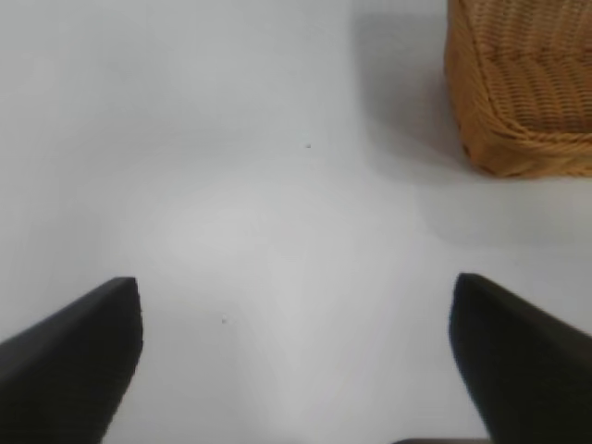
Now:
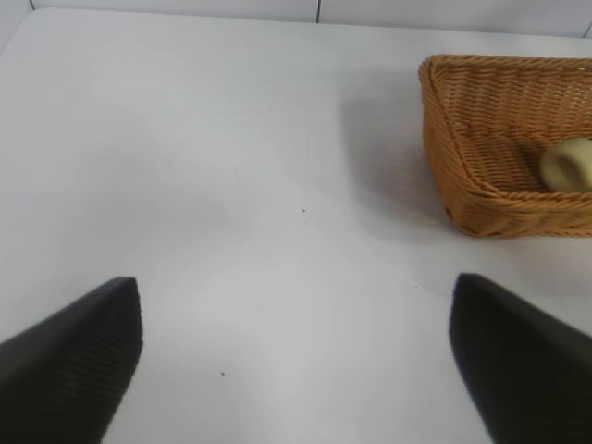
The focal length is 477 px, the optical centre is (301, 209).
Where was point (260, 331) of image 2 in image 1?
[259, 276]
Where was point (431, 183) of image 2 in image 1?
[449, 114]
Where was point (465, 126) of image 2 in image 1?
[492, 48]
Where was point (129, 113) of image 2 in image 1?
[115, 27]
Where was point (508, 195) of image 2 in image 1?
[537, 136]
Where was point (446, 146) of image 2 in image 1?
[470, 76]
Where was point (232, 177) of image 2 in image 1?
[230, 104]
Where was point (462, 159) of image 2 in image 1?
[489, 93]
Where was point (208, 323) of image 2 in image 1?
[205, 266]
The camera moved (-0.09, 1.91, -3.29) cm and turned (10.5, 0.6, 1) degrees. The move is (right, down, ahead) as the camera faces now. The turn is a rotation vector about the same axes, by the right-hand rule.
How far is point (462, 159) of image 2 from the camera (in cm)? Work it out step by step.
Match in image 1: (489, 93)
Lens distortion: small
With the camera's turn undone = (489, 93) rotated by (-10.5, -0.6, -1) degrees = (477, 180)
Disparity in y = 180 - 159 = 21 px
Pixels from centre = 180 - 209 = -29 px
Depth = (focal length * move down - pixels from centre * move ahead) / disparity = (477 * 1.91 - (-29) * (-3.29)) / 21 = (911.07 - 95.41) / 21 = 815.66 / 21 = 38.8 cm
